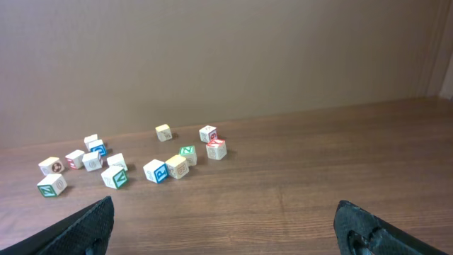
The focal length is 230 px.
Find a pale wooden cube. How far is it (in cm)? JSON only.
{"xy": [52, 185], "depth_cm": 42.1}
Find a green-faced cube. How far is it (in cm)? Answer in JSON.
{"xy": [187, 152], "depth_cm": 45.4}
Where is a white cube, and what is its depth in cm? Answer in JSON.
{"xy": [51, 166], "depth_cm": 49.4}
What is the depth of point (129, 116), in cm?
64.5
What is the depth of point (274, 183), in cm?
38.0
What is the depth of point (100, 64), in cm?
57.9
